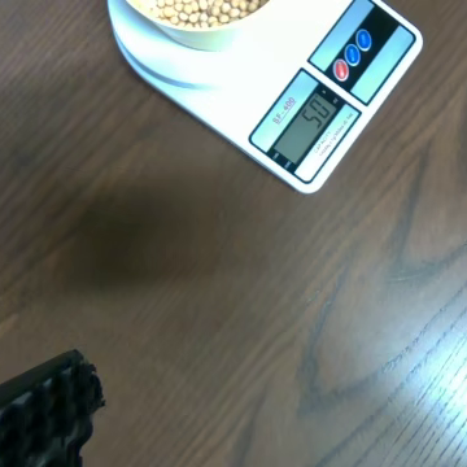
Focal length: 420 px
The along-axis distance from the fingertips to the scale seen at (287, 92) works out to 24.9 centimeters.
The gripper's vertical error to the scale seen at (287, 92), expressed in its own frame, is 3.0 centimeters up.
